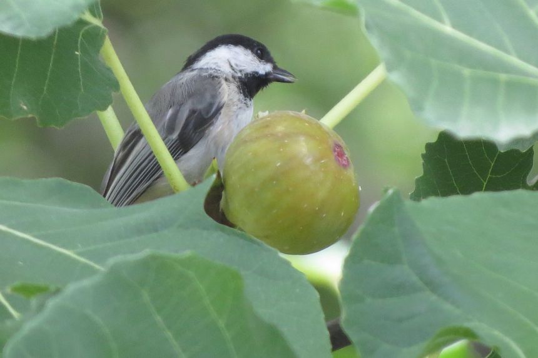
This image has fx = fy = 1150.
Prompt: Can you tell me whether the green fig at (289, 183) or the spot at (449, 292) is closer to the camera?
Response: The spot at (449, 292)

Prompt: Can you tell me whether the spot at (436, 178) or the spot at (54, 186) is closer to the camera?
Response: The spot at (54, 186)

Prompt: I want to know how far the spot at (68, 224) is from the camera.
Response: 317mm

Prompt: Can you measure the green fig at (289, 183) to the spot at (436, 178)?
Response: 66mm

